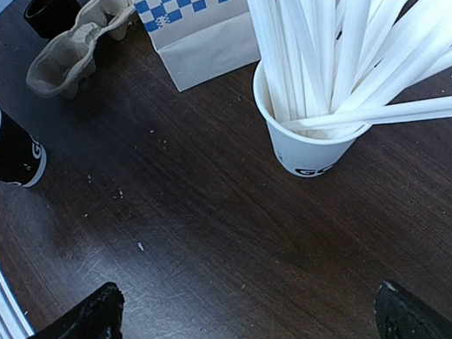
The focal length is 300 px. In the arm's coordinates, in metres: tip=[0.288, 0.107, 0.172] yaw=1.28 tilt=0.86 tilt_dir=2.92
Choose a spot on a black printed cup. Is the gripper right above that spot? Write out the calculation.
Black printed cup: pixel (0, 150)
Spot straight below the gripper: (266, 288)
Gap right in the picture ~ -0.263 m
Gap up in the picture ~ 0.109 m
Picture right, in the arm's axes = (cos(yaw), sin(yaw)) = (cos(1.28), sin(1.28)) = (0.287, 0.958)
Picture up, in the arm's axes = (-sin(yaw), cos(yaw)) = (-0.958, 0.287)
Move = gap right * picture right + gap up * picture up = -0.263 * (0.287, 0.958) + 0.109 * (-0.958, 0.287) = (-0.180, -0.221) m
Goal = tip + move = (0.288, 0.107) + (-0.180, -0.221) = (0.108, -0.114) m
Length of the move = sqrt((-0.180)**2 + (-0.221)**2) = 0.285 m
Lined up (within 0.02 m)? 0.285 >= 0.02, so no
